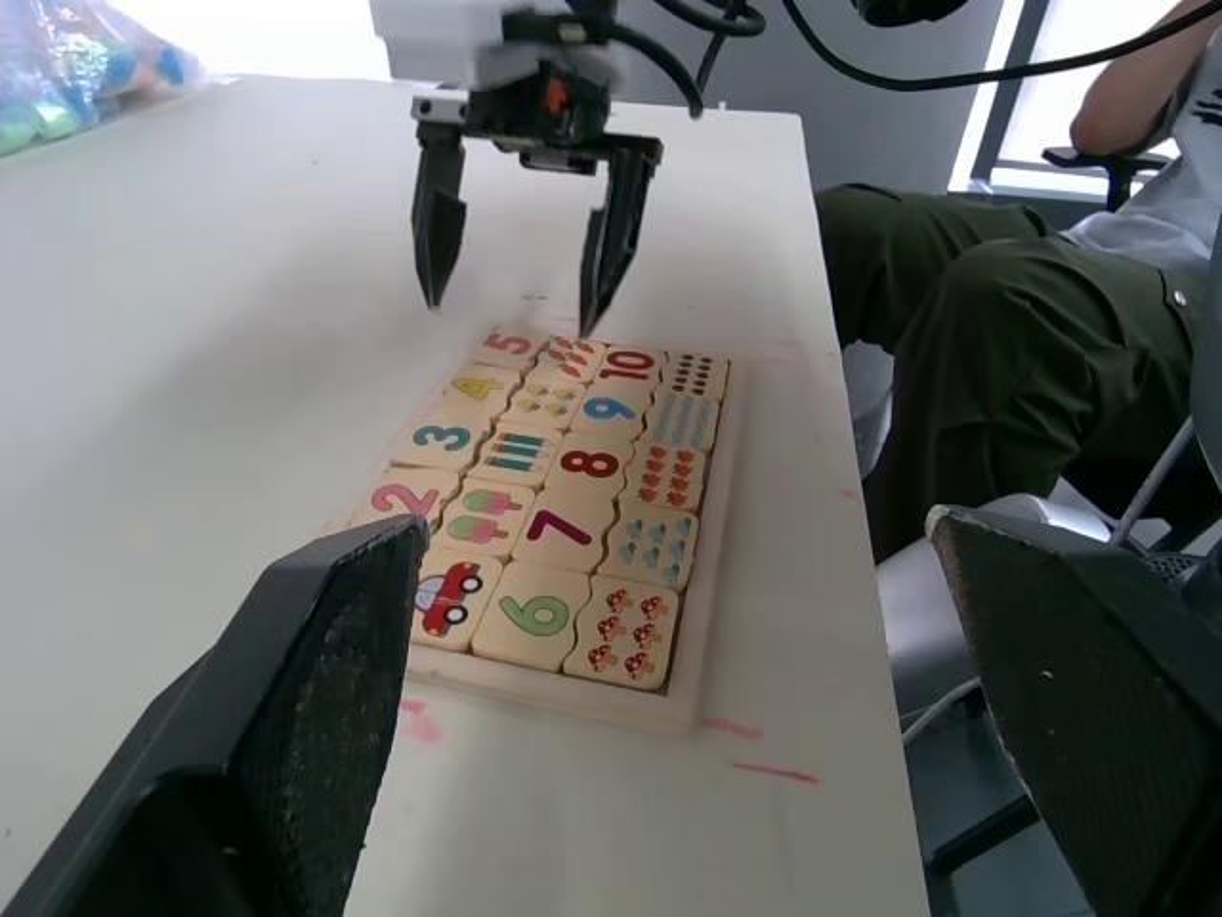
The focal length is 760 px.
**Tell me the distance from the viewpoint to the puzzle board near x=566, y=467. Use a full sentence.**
From the viewpoint of this photo, the puzzle board near x=566, y=467 is 27.8 centimeters away.

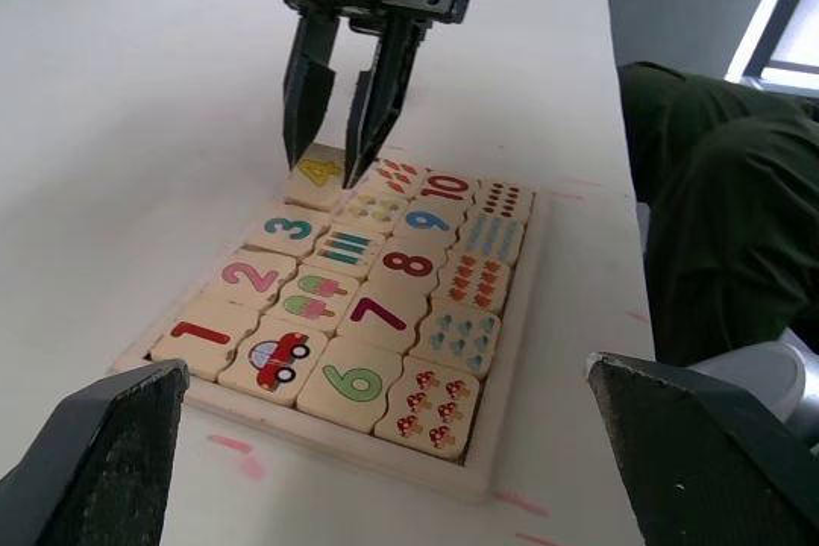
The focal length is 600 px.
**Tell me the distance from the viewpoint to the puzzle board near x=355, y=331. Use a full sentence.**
From the viewpoint of this photo, the puzzle board near x=355, y=331 is 22.4 centimeters away.

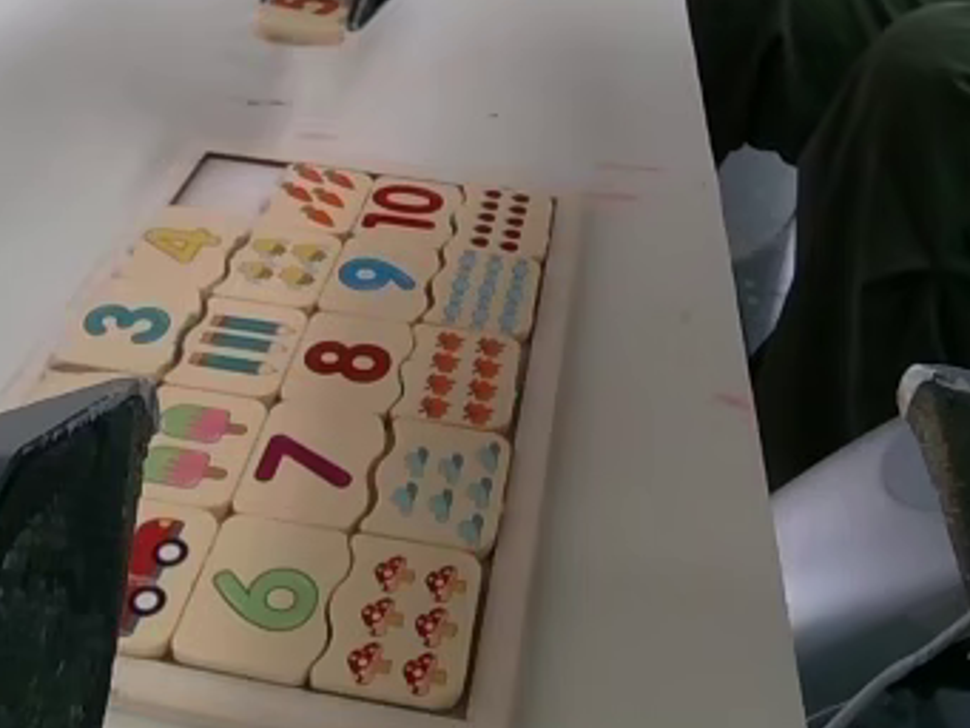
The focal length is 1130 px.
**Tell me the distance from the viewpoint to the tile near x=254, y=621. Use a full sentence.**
From the viewpoint of this photo, the tile near x=254, y=621 is 21.6 centimeters away.

